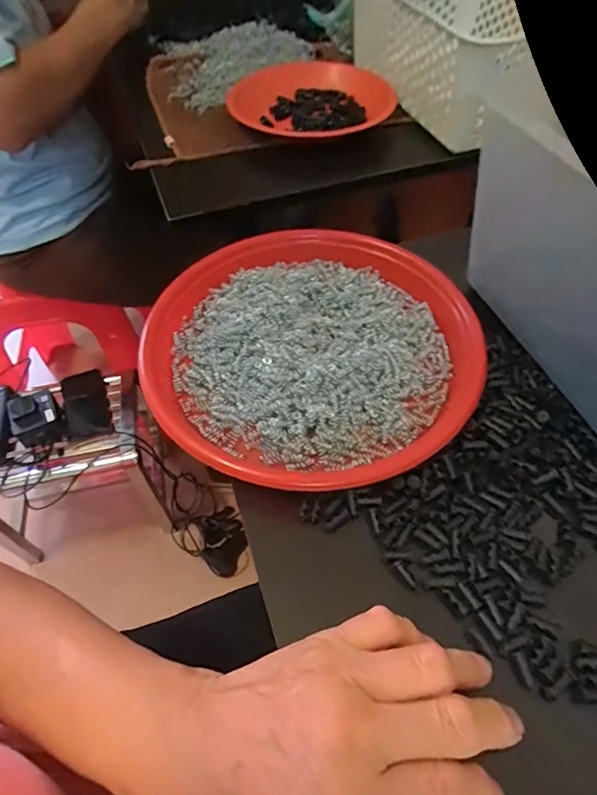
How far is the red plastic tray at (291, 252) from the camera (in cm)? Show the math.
Edge pixels: (138, 359), (486, 359)
Physical span ≈ 25.5 cm
Apparent span = 486 - 138 = 348 px
Focal length ≈ 490 px
Distance from the camera = focal length · physical span / apparent span = 490 · 25.5 / 348 = 35.9 cm
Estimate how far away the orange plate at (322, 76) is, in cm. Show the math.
Edge pixels: (225, 100), (398, 100)
Physical span ≈ 21.1 cm
Apparent span = 398 - 225 = 173 px
Distance from the camera = focal length · physical span / apparent span = 490 · 21.1 / 173 = 59.8 cm
